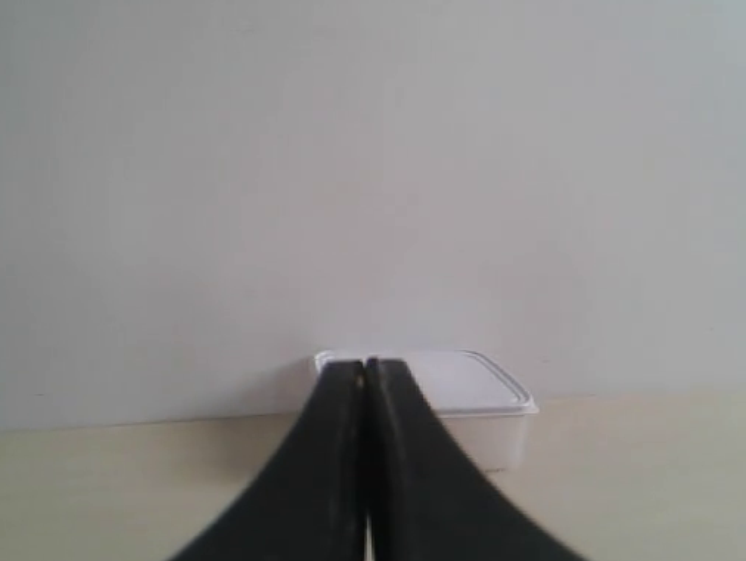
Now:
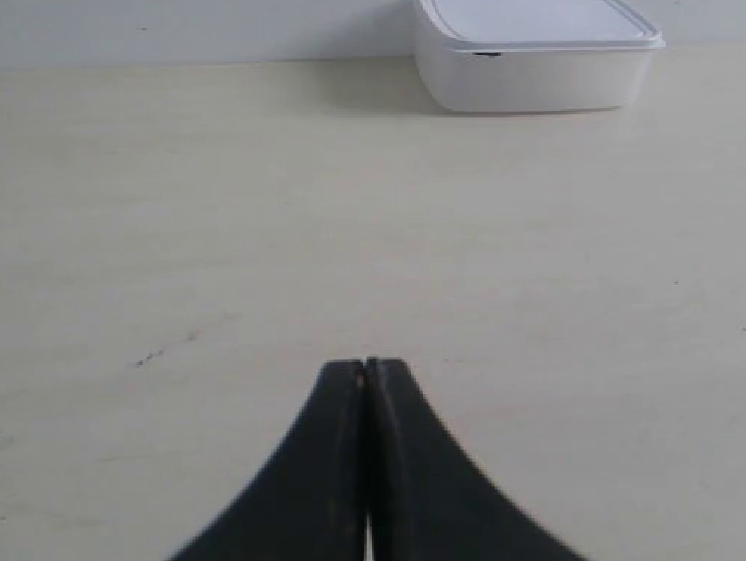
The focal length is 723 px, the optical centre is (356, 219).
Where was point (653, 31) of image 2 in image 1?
[526, 396]
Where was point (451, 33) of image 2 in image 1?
hidden
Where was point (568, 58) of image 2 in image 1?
[452, 423]
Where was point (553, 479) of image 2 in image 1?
out of view
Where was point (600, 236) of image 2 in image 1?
out of view
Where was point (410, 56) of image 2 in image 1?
hidden
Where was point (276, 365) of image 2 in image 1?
out of view
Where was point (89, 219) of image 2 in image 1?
out of view
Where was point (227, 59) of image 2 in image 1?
[123, 421]
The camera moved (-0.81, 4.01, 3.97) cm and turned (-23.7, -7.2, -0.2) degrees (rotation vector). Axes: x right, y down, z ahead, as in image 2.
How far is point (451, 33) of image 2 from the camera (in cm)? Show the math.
Same point in image 1: hidden, so can't triangulate
Depth ≈ 56.0 cm
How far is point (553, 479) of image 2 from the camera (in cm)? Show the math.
Same point in image 1: out of view, so can't triangulate
Depth ≈ 31.2 cm
